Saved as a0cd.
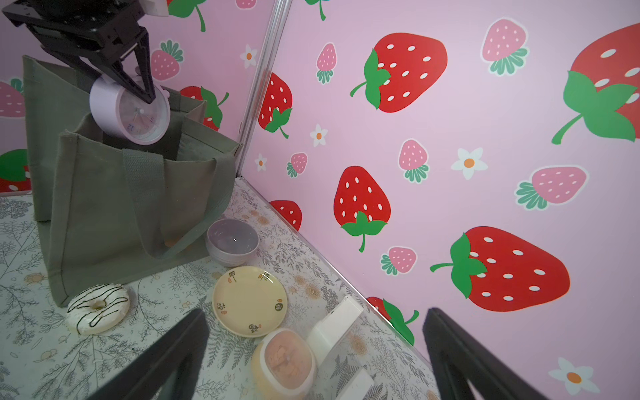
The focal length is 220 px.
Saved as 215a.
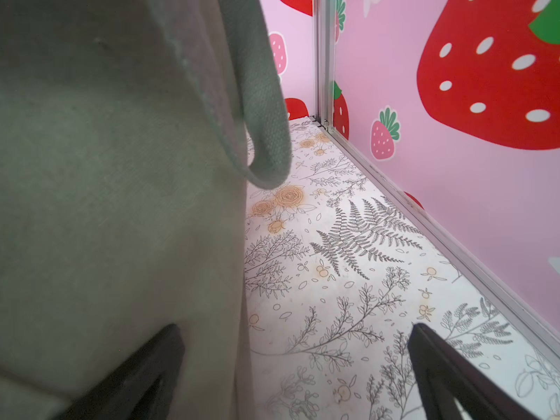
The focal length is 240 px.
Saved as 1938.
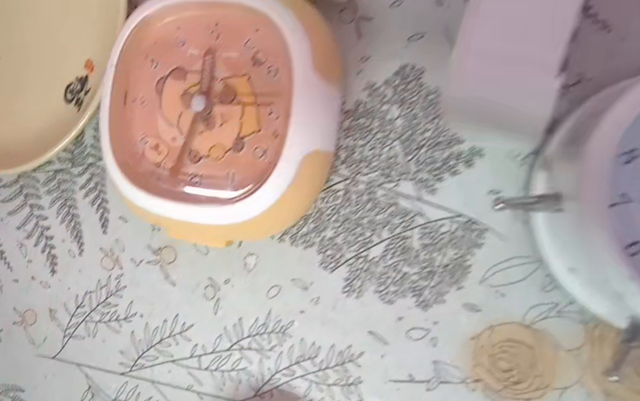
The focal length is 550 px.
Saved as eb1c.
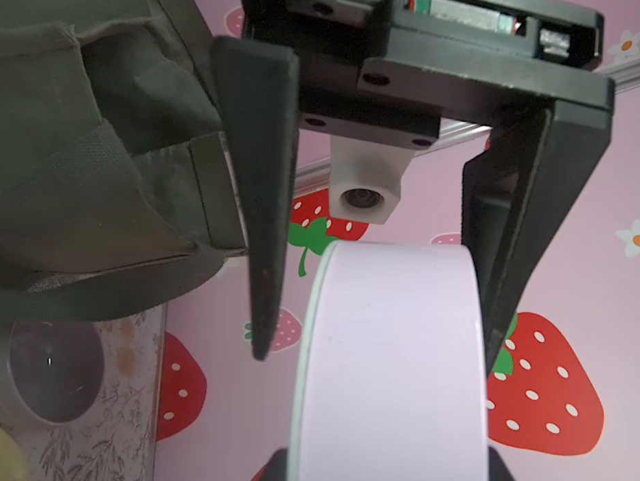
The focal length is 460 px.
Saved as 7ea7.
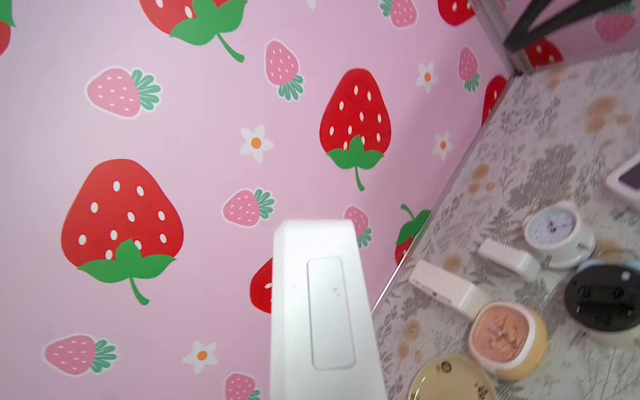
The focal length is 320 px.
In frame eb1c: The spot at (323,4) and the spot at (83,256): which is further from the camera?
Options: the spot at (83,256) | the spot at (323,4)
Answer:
the spot at (83,256)
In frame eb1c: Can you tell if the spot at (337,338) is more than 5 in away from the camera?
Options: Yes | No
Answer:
No
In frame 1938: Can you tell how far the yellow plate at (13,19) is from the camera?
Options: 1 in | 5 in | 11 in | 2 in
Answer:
11 in
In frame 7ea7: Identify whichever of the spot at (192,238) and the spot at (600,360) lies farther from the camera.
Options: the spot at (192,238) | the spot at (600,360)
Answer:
the spot at (192,238)
